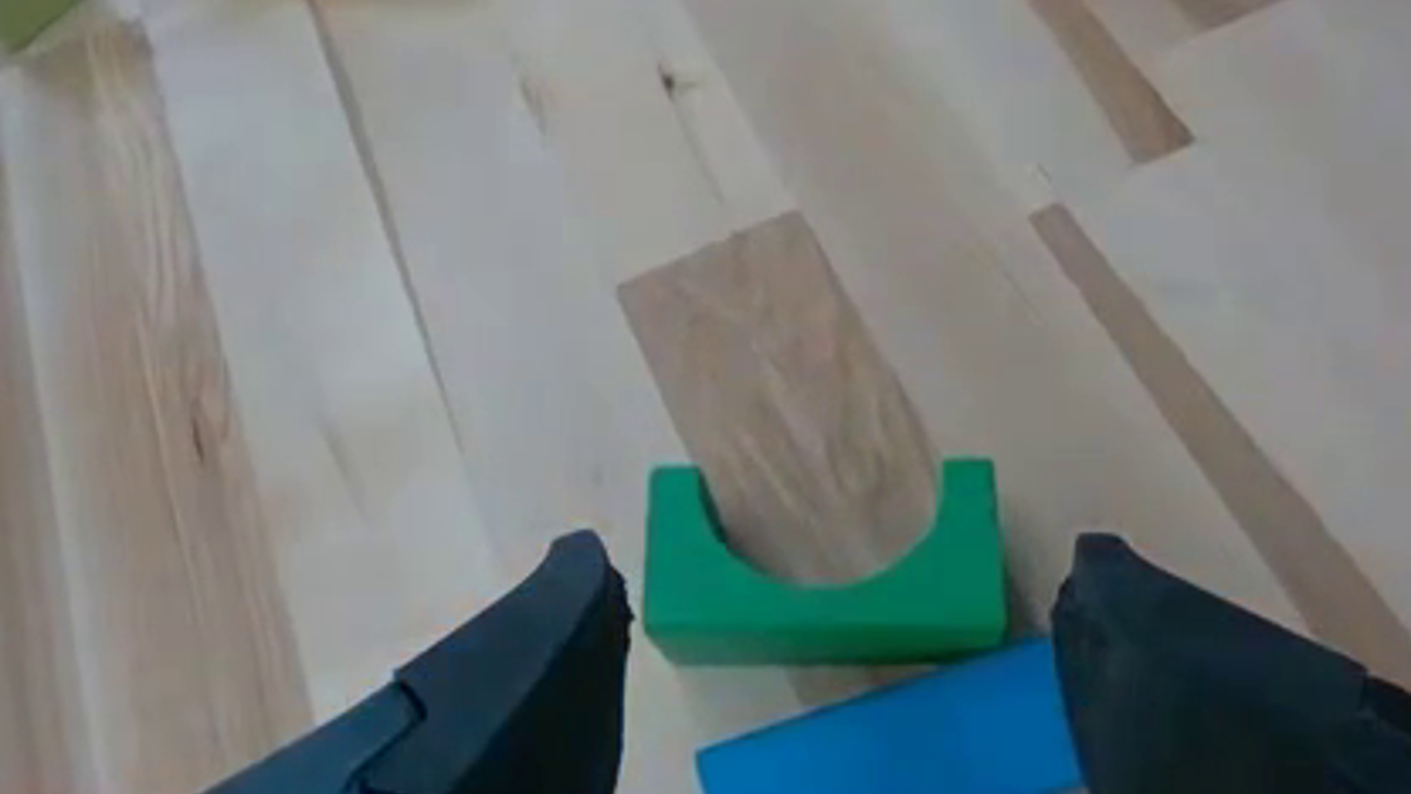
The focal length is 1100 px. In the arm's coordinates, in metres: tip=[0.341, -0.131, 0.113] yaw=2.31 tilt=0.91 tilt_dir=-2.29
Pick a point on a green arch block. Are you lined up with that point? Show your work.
Green arch block: at (825, 622)
Spot straight below the gripper: (871, 787)
Gap right in the picture ≈ -0.005 m
Gap up in the picture ≈ 0.024 m
Picture right, in the arm's axes = (cos(yaw), sin(yaw)) = (cos(2.31), sin(2.31)) = (-0.674, 0.739)
Picture up, in the arm's axes = (-sin(yaw), cos(yaw)) = (-0.739, -0.674)
Move = gap right × picture right + gap up × picture up = -0.005 × (-0.674, 0.739) + 0.024 × (-0.739, -0.674) = (-0.014, -0.020) m
New position = tip + move = (0.341, -0.131) + (-0.014, -0.020) = (0.327, -0.151) m
Length of the move = √((-0.014)² + (-0.020)²) = 0.024 m
Lined up (within 0.02 m)? 0.024 ≥ 0.02, so no
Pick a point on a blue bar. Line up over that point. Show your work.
Blue bar: at (893, 761)
Spot straight below the gripper: (871, 787)
Gap right in the picture ≈ 0.004 m
Gap up in the picture ≈ 0.004 m
Picture right, in the arm's axes = (cos(yaw), sin(yaw)) = (cos(2.31), sin(2.31)) = (-0.674, 0.739)
Picture up, in the arm's axes = (-sin(yaw), cos(yaw)) = (-0.739, -0.674)
Move = gap right × picture right + gap up × picture up = 0.004 × (-0.674, 0.739) + 0.004 × (-0.739, -0.674) = (-0.006, 0.000) m
New position = tip + move = (0.341, -0.131) + (-0.006, 0.000) = (0.335, -0.131) m
Length of the move = √((-0.006)² + 0.000²) = 0.006 m
Lined up before moving (within 0.02 m)? 0.006 < 0.02, so yes
